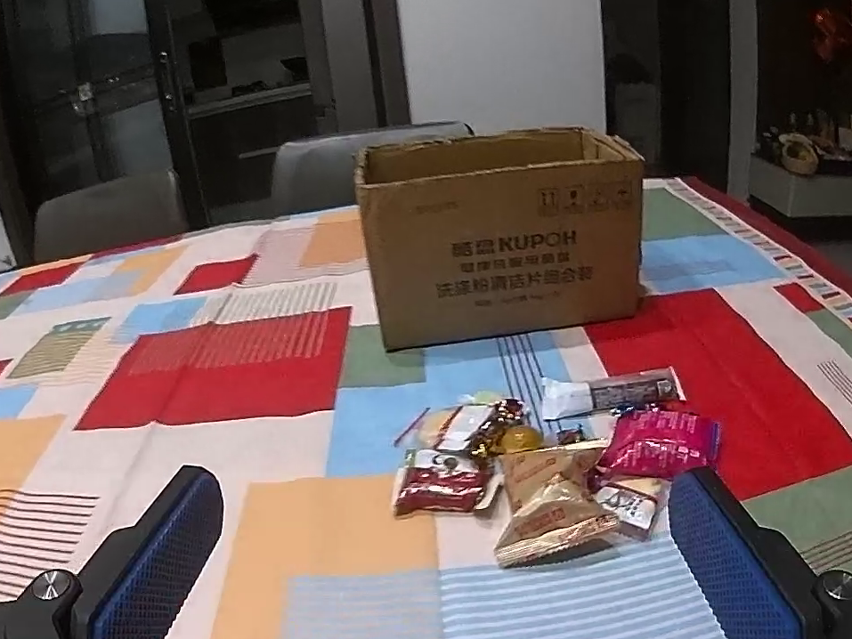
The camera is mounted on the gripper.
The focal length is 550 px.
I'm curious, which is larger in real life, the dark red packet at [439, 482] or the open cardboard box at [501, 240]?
The open cardboard box.

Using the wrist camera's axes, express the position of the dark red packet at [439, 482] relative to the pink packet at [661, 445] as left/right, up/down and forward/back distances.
134 mm left, 21 mm down, 9 mm forward.

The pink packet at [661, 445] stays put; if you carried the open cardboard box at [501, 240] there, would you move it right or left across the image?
Right.

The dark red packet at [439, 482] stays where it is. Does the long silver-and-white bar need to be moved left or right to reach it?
Left.

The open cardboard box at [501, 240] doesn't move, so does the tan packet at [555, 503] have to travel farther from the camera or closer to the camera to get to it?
Farther.

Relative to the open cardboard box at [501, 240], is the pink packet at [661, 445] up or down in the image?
Down.

